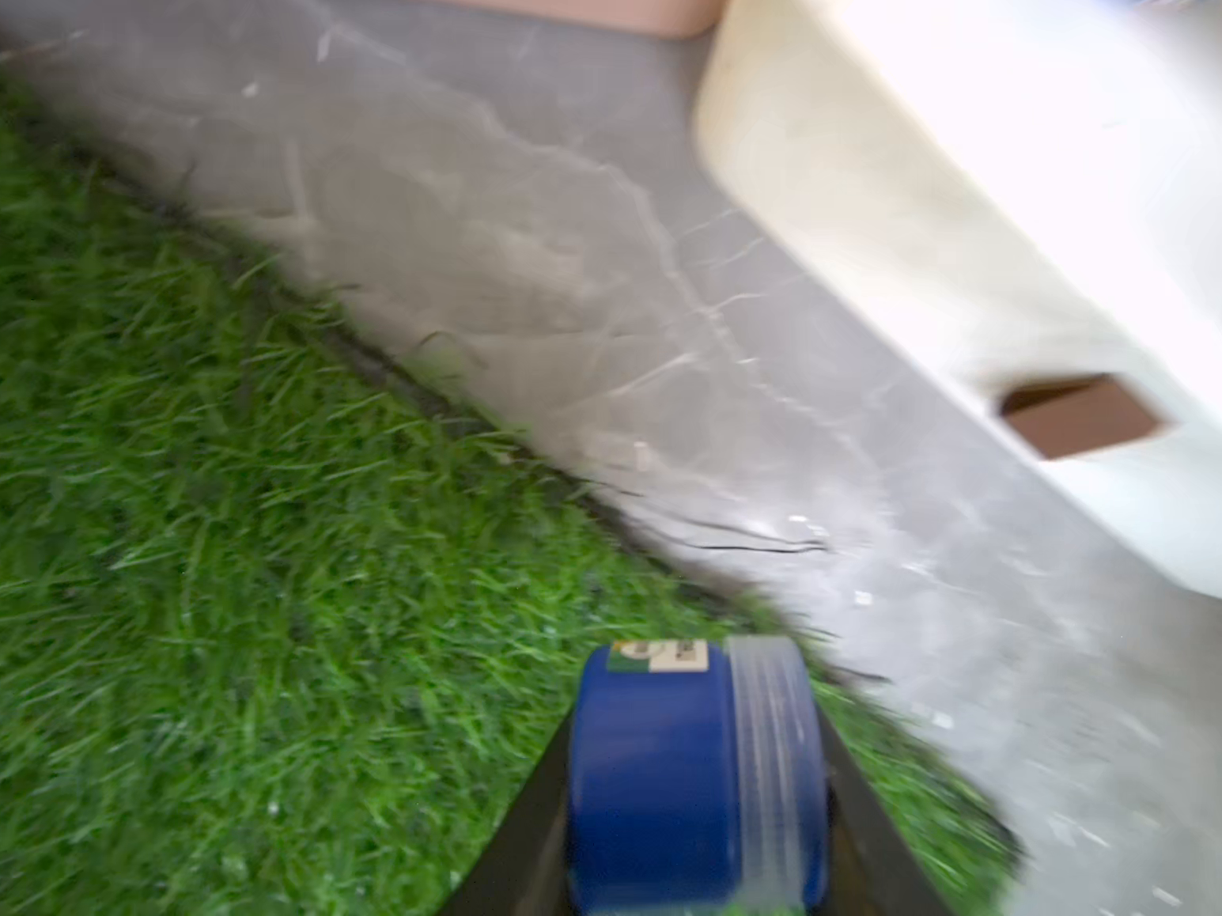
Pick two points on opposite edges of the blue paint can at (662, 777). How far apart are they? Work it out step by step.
Real span ≈ 3.7 cm
Edge pixels: (570, 781), (824, 770)
Span in pixels = √((824 - 570)² + (781 - 770)²) = 254 px
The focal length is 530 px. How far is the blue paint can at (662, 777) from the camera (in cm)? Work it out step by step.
Depth = focal length × real span / span in pixels = 530 × 3.7 / 254 = 7.7 cm
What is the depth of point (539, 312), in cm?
16.3
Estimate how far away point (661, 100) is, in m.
0.17
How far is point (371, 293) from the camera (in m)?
0.15
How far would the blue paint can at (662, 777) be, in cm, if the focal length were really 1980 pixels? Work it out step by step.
Depth = focal length × real span / span in pixels = 1980 × 3.7 / 254 = 28.8 cm
